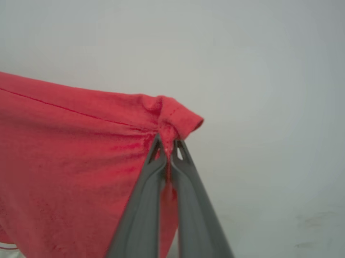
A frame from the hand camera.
Query: Pick the nearer of the spot at (270,33) and the spot at (334,129). Use a full sentence.
Result: When the spot at (270,33) and the spot at (334,129) are compared by distance to the camera, the closer is the spot at (270,33).
Query: i need the depth for the spot at (240,159)
I need it in m. Use a full sentence.
Result: The spot at (240,159) appears at a camera distance of 0.361 m.
Query: What distance is there between the spot at (110,21) and the spot at (334,129), in m? Use a full sentence.
Result: Going straight from the spot at (110,21) to the spot at (334,129) covers 0.439 m.
Query: Estimate how far from the lens the spot at (256,128) is. I need it in m. Use a full sentence.
Result: Along the camera's viewing axis, the spot at (256,128) is 0.331 m out.
Query: For this image, is the spot at (110,21) less than 0.4 m away from the camera? Answer yes or no.
Result: yes
Query: Is the gap between the camera and the spot at (72,74) smaller than 0.13 m? Answer yes or no.
Result: no
Query: Estimate how far from the lens the spot at (63,11) is. I need it in m. Use a full sentence.
Result: The spot at (63,11) appears at a camera distance of 0.274 m.
Query: Find the distance between the spot at (256,128) and the spot at (63,11). I need it in m. Use a full sentence.
Result: A string stretched from the spot at (256,128) to the spot at (63,11) would measure 0.393 m.
